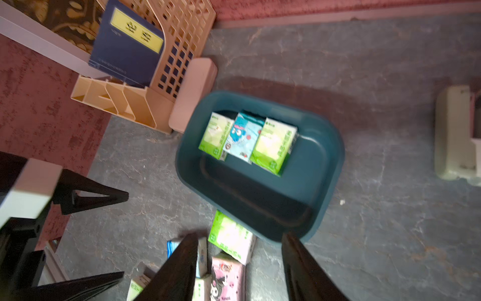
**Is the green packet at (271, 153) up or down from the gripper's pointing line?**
Down

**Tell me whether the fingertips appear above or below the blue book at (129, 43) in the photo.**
Below

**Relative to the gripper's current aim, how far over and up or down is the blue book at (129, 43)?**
Left 23.1 cm, up 11.2 cm

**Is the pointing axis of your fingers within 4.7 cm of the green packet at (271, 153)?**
No

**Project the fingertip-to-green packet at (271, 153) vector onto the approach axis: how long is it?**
16.9 cm

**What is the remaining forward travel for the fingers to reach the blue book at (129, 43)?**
34.3 cm

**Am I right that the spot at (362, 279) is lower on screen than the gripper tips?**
Yes

